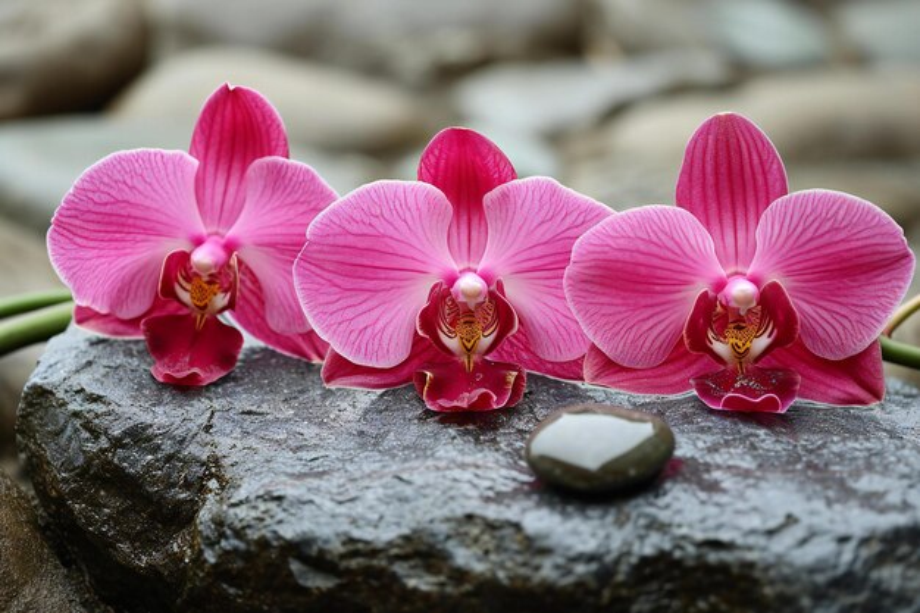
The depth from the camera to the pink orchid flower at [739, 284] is 43cm.
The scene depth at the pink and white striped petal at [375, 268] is 45cm.
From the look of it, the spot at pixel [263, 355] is 48cm from the camera.
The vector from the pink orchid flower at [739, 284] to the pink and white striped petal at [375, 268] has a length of 10cm.
